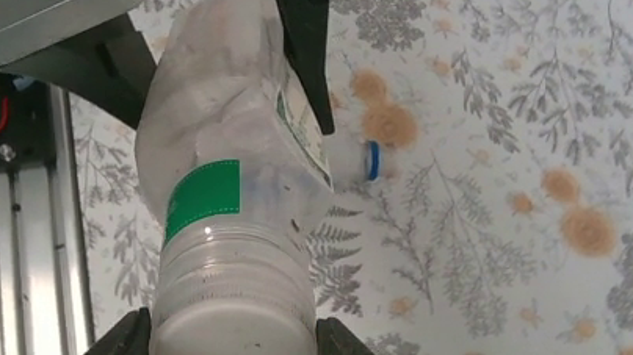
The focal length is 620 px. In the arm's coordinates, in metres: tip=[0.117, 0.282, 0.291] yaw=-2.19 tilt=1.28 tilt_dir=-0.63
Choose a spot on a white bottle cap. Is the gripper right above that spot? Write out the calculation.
White bottle cap: at (232, 346)
Spot straight below the gripper: (235, 328)
Gap right in the picture ~ 0.000 m
Gap up in the picture ~ -0.006 m
Picture right, in the arm's axes = (cos(yaw), sin(yaw)) = (cos(-2.19), sin(-2.19)) = (-0.580, -0.814)
Picture up, in the arm's axes = (-sin(yaw), cos(yaw)) = (0.814, -0.580)
Move = gap right * picture right + gap up * picture up = 0.000 * (-0.580, -0.814) + (-0.006) * (0.814, -0.580) = (-0.005, 0.003) m
Target = tip + move = (0.117, 0.282) + (-0.005, 0.003) = (0.112, 0.285) m
Length of the move = sqrt((-0.005)**2 + 0.003**2) = 0.006 m
Lined up (within 0.02 m)? 0.006 < 0.02, so yes
